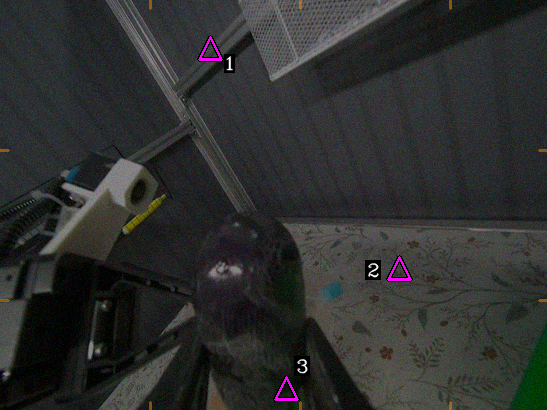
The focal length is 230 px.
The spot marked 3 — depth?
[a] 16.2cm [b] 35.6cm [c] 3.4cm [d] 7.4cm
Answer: d
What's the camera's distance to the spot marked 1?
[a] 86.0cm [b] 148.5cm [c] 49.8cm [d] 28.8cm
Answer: c
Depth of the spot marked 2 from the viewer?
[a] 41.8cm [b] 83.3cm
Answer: a
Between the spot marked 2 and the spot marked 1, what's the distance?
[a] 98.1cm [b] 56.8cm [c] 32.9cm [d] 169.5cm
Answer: b
